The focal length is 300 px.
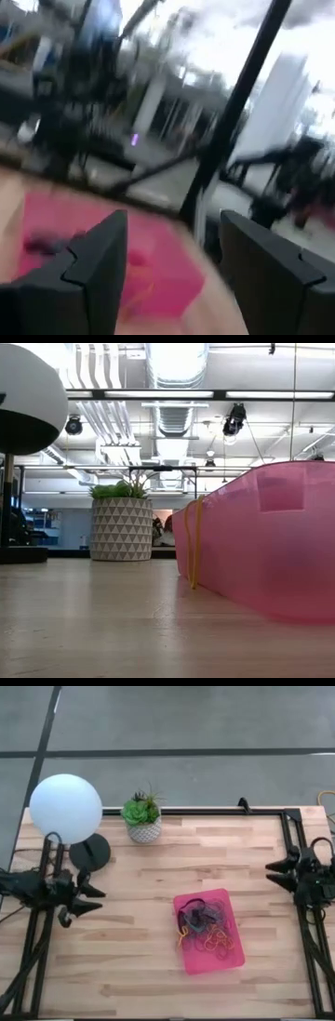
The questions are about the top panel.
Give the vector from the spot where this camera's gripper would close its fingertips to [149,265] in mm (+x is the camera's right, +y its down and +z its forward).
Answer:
(-30, 125, 334)

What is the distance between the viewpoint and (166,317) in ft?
1.200

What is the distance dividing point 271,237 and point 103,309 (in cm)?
4.7

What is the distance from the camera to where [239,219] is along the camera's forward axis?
9.7 centimetres

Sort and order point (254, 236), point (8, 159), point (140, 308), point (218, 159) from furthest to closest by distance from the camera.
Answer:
point (218, 159)
point (8, 159)
point (140, 308)
point (254, 236)

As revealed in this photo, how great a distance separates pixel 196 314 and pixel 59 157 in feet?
1.582

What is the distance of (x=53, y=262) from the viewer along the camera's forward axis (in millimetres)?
65

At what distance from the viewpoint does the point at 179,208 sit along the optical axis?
0.762 meters

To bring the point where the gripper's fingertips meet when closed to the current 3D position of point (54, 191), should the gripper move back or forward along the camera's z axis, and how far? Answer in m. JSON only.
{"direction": "forward", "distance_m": 0.439}

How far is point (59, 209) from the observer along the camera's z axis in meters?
0.487

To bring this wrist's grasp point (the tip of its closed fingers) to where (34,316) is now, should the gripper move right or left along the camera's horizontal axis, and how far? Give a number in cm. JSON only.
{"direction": "left", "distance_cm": 1.9}

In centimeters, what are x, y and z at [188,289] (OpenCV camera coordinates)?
(2.7, 16.4, 40.5)

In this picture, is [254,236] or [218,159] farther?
[218,159]

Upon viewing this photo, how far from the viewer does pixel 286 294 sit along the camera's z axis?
0.216ft

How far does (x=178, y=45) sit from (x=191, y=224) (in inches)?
89.23

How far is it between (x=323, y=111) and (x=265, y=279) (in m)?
3.189

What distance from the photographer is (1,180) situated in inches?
19.70

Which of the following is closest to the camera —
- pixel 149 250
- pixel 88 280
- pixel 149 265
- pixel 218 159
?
pixel 88 280

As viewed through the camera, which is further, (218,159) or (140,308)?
(218,159)

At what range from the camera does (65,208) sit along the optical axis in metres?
0.498

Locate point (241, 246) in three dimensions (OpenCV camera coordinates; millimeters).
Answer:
(21, 23, 88)

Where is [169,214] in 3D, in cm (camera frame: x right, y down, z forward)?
(0.4, 10.9, 70.0)

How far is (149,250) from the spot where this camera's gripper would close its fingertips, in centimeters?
38.4

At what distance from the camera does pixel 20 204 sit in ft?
1.499

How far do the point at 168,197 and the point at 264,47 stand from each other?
1.407ft
